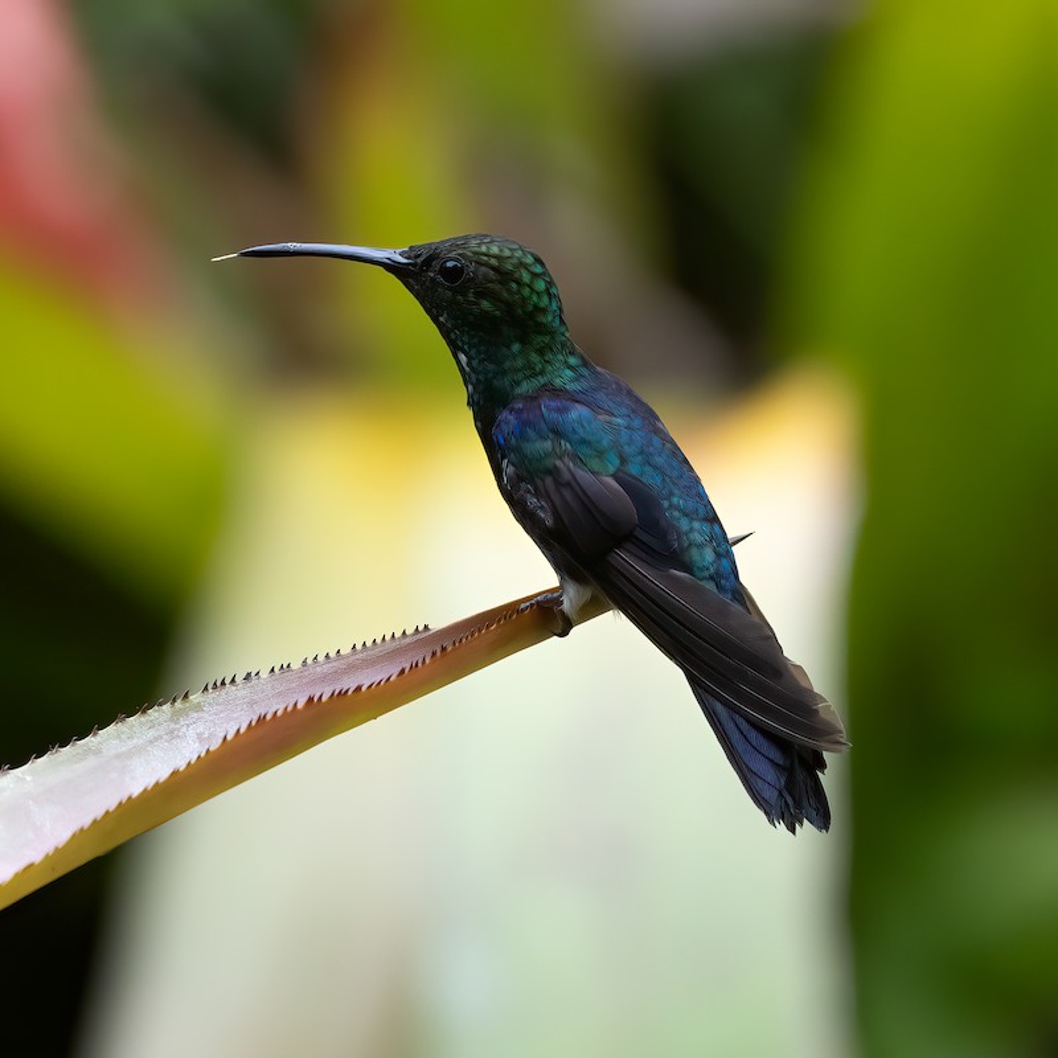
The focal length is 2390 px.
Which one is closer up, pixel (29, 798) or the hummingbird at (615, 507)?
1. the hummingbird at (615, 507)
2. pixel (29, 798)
2
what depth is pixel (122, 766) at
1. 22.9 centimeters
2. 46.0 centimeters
1
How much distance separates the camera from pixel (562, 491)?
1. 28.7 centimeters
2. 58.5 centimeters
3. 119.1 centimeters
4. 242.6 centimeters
1
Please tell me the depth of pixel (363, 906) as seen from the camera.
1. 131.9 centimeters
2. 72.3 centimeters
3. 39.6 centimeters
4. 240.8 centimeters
3
